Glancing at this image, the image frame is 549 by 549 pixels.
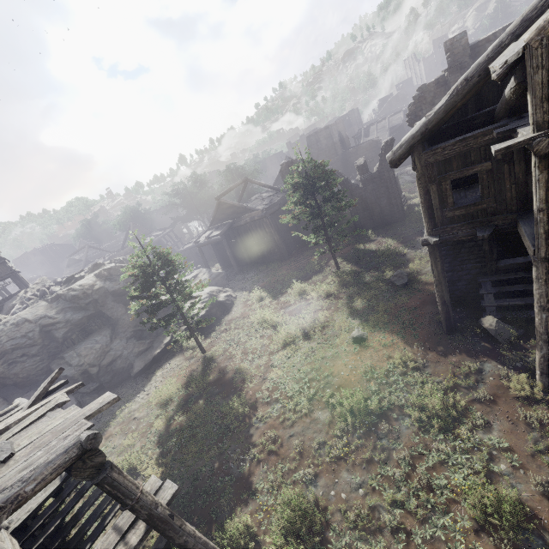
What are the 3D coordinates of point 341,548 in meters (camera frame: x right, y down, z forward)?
(1.64, 6.67, 6.68)

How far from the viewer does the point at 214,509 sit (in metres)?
8.58

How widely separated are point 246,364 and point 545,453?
11.4m

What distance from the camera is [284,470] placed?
887 cm

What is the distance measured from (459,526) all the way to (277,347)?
384 inches

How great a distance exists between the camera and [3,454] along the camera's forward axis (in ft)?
16.9

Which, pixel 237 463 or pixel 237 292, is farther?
pixel 237 292

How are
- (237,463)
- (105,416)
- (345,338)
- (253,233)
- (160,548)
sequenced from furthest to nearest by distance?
(253,233) → (105,416) → (345,338) → (237,463) → (160,548)

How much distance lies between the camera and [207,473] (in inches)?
388

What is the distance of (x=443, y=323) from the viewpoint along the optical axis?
1122 centimetres

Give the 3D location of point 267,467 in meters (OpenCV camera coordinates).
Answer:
(-0.24, 6.49, 9.21)

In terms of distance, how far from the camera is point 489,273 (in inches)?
456

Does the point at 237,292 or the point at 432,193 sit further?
the point at 237,292

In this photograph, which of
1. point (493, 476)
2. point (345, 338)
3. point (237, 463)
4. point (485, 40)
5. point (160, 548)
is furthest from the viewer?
point (485, 40)

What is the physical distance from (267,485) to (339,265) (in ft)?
51.1

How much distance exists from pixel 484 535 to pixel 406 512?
156cm

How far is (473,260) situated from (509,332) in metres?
3.13

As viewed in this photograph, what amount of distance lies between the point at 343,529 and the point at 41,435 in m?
7.33

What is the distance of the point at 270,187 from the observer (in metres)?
29.7

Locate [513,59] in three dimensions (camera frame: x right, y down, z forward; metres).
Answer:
(4.62, -4.16, 5.31)

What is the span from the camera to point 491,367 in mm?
9367

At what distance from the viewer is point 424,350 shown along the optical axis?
11.1m

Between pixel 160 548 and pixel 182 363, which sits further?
pixel 182 363
